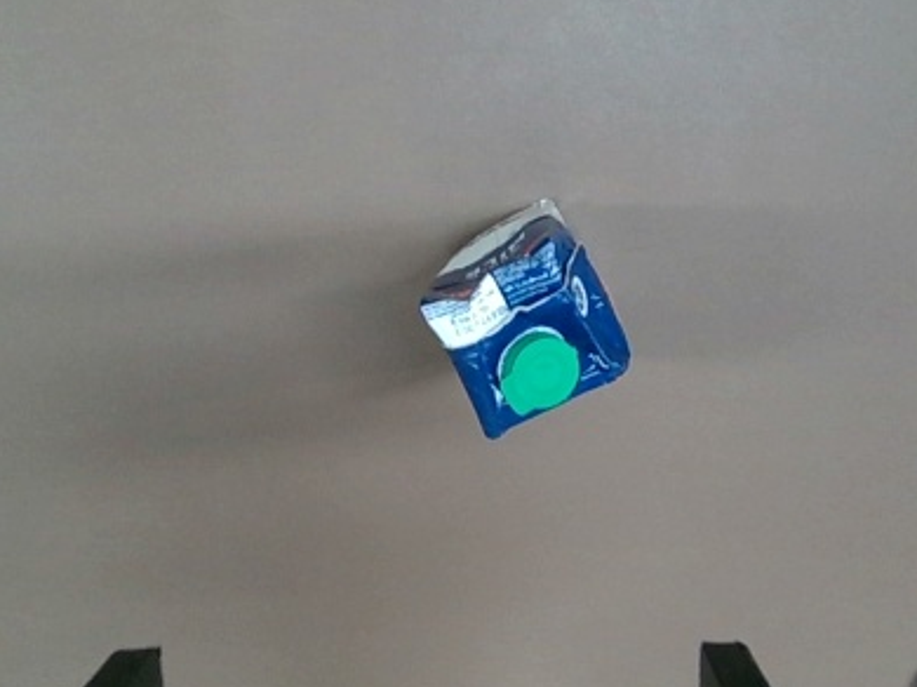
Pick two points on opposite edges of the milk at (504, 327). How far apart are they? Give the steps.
Physical size ≈ 7.4 cm
Edge pixels: (450, 356), (598, 279)
Size in pixels = √((598 - 450)² + (356 - 279)²) = 167 px
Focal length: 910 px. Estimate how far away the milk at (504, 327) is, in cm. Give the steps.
Distance from the camera = focal length × physical size / size in pixels = 910 × 7.4 / 167 = 40.3 cm
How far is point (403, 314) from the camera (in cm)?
56.9
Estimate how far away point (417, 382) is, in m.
0.579
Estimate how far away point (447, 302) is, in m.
0.371
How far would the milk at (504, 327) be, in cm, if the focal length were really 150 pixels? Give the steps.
Distance from the camera = focal length × physical size / size in pixels = 150 × 7.4 / 167 = 6.6 cm
